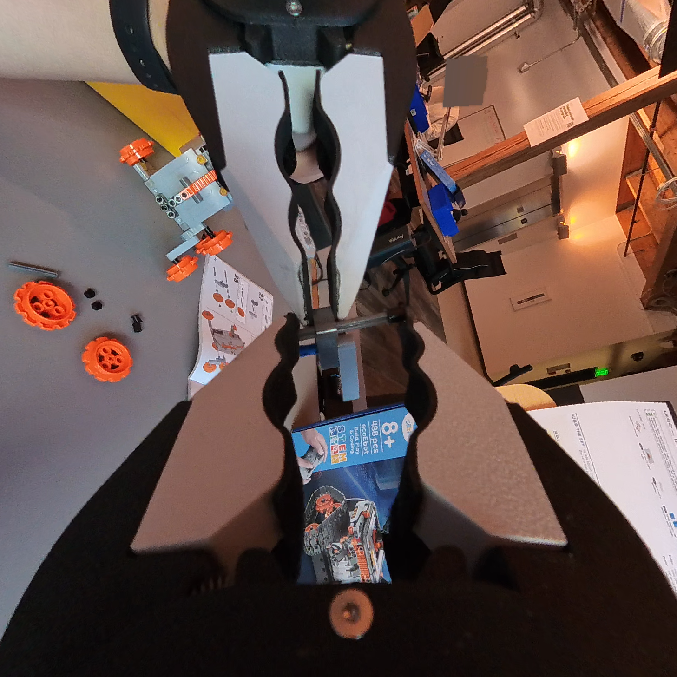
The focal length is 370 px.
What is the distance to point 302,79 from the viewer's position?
16.3cm

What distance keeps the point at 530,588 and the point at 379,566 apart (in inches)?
15.99

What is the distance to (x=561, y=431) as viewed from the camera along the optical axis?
1.594ft

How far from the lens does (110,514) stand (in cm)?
6.8

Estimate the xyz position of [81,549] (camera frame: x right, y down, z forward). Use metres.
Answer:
(-0.042, 0.035, 0.063)

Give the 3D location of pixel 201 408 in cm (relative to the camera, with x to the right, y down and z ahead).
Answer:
(-3.3, 1.7, 9.2)

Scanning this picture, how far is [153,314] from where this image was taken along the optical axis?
1.321ft

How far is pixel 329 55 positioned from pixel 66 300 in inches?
11.38

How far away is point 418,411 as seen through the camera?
0.339ft

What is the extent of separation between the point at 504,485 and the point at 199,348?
1.322ft

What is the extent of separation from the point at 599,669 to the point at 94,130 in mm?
530

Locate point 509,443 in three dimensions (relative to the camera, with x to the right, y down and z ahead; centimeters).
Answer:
(3.7, 2.3, 7.8)

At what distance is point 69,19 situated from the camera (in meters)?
0.215

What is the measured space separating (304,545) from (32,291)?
0.385m

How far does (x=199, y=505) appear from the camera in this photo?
2.71 inches

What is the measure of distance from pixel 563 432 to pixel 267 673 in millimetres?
550

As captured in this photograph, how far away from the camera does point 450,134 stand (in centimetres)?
370.9

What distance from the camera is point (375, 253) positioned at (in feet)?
2.544
